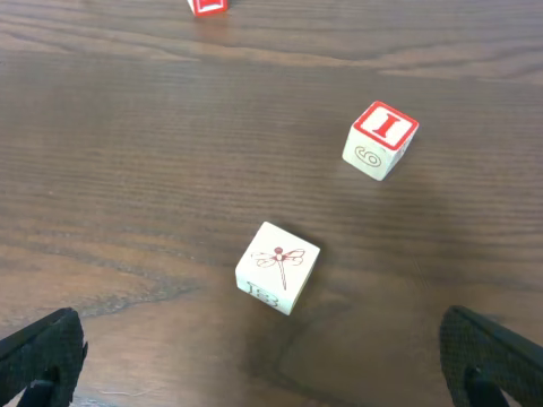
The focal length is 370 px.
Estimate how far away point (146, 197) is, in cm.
22.3
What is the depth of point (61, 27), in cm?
30.9
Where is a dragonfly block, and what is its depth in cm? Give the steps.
Pixel: (277, 268)
Opposite edges: (259, 298), (292, 234)
Span in pixels = √((292 − 259)² + (298 − 234)²) = 72 px
Actual span ≈ 3.5 cm
Depth = focal length × actual span ÷ span in pixels = 370 × 3.5 ÷ 72 = 18.0 cm
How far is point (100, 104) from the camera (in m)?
0.263
